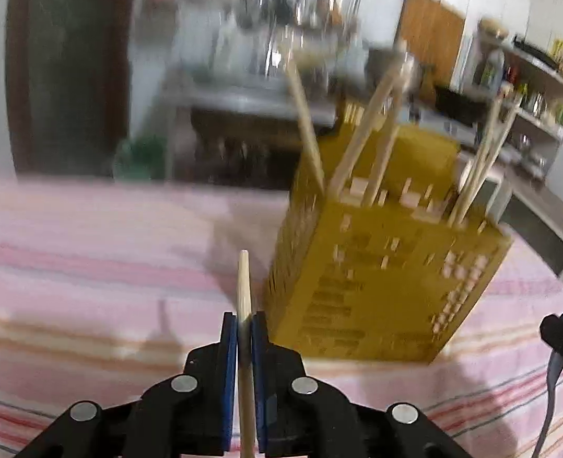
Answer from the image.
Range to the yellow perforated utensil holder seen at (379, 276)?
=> Roughly 7.2 inches
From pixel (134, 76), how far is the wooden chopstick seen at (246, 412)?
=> Roughly 58.0 inches
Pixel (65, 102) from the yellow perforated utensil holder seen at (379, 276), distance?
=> Roughly 62.0 inches
